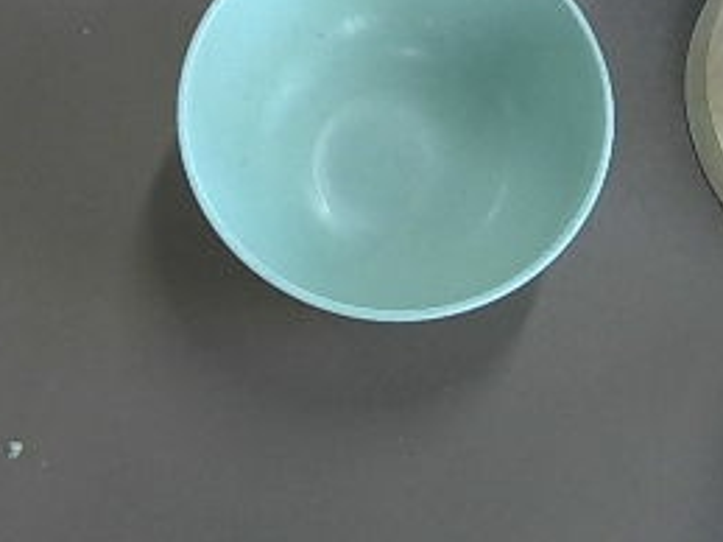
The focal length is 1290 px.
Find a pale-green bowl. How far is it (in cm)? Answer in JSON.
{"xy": [394, 79], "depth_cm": 44.4}
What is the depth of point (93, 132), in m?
0.450
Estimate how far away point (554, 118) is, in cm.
41.9
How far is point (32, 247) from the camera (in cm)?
43.7
